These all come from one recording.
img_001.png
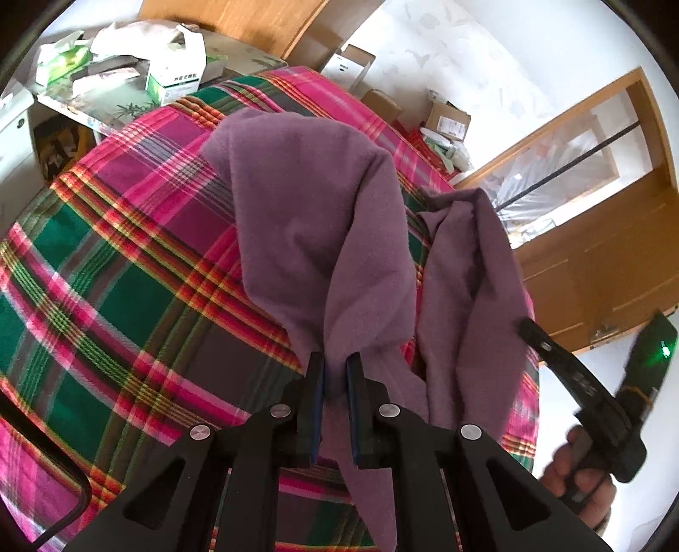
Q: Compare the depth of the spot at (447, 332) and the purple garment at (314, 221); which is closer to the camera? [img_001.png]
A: purple garment at (314, 221)
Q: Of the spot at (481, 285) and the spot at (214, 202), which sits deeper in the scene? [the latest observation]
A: spot at (481, 285)
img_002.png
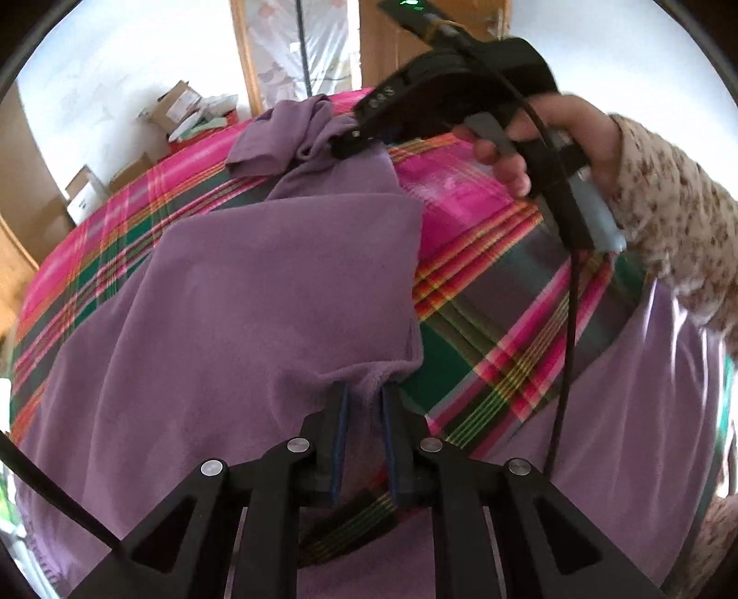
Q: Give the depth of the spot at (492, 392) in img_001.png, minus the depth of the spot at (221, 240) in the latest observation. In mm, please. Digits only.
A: 33
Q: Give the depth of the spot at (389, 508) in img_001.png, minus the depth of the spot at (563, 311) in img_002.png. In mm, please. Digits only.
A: -37
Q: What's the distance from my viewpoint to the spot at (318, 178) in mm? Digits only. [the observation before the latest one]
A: 141
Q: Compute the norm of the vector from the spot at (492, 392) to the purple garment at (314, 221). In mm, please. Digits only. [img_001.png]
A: 200
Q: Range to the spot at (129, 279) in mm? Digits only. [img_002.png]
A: 158
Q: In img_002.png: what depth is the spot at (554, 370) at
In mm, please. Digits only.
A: 134
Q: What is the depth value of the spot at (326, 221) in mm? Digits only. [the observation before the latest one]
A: 152
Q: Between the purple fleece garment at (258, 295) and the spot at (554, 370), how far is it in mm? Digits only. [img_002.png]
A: 168
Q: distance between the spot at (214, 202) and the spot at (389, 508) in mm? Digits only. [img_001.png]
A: 234
